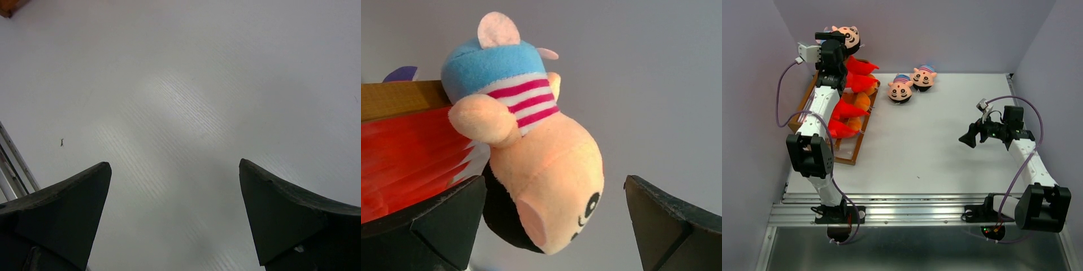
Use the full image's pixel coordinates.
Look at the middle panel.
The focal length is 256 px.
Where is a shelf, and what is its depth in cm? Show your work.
Position in the image: (394, 100)
Endpoints: (396, 82), (402, 114)
Apparent size = √((402 - 396)² + (114 - 82)²) = 33 px
Physical size ≈ 2.0 cm
Distance from the camera = focal length · physical size / apparent size = 256 · 2.0 / 33 = 15.5 cm
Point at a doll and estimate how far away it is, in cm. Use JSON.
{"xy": [530, 156], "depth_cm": 16.3}
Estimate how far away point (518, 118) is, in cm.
16.6
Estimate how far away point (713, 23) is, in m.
0.276
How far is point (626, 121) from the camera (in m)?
0.346
